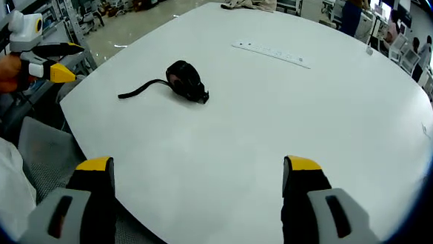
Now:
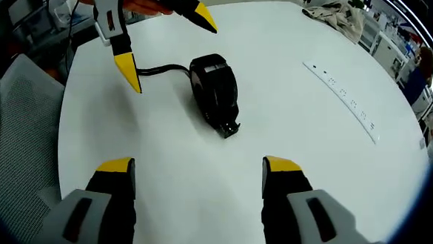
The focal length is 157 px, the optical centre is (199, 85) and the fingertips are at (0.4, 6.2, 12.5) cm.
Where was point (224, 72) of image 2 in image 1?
[188, 67]
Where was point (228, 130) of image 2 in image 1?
[204, 98]
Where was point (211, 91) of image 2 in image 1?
[186, 80]
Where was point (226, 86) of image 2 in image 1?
[192, 73]
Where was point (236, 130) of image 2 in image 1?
[208, 95]
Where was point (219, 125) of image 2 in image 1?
[198, 98]
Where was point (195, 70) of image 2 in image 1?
[172, 72]
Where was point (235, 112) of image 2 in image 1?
[202, 86]
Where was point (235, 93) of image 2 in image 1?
[197, 76]
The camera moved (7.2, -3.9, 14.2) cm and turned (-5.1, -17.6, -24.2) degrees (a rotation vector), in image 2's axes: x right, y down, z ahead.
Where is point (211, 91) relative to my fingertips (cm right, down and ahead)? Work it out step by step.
Match in image 1: (186, 80)
Lens distortion: small
With the camera's turn undone = (186, 80) rotated by (5.1, 17.6, 24.2) degrees = (240, 71)
Shift in x = 240 - 211 = 29 px
Pixels from centre = 240 - 199 = 41 px
Depth = (focal length * move right - pixels from centre * move ahead) / shift = (157 * 7.2 - 41 * 14.2) / 29 = (1130.4 - 582.2) / 29 = 548.2 / 29 = 18.9 cm
Right of the camera = (x - centre x) * depth / focal length = (211 - 199) * 18.9 / 157 = 1.4 cm
Down from the camera = (y - centre y) * depth / focal length = (91 - 85) * 18.9 / 157 = 0.7 cm
Offset = (right, down, depth) - fingertips = (1.4, 0.7, 18.9) - (0.4, 6.2, 12.5) = (1.0, -5.5, 6.4) cm
Between the fingers? no
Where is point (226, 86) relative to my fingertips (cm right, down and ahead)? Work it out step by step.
Match in image 1: (192, 73)
Lens distortion: small
With the camera's turn undone = (192, 73) rotated by (5.1, 17.6, 24.2) degrees = (249, 67)
Shift in x = 249 - 226 = 23 px
Pixels from centre = 249 - 199 = 50 px
Depth = (focal length * move right - pixels from centre * move ahead) / shift = (157 * 7.2 - 50 * 14.2) / 23 = (1130.4 - 710) / 23 = 420.4 / 23 = 18.3 cm
Right of the camera = (x - centre x) * depth / focal length = (226 - 199) * 18.3 / 157 = 3.1 cm
Down from the camera = (y - centre y) * depth / focal length = (86 - 85) * 18.3 / 157 = 0.1 cm
Offset = (right, down, depth) - fingertips = (3.1, 0.1, 18.3) - (0.4, 6.2, 12.5) = (2.7, -6.1, 5.8) cm
Between the fingers? no
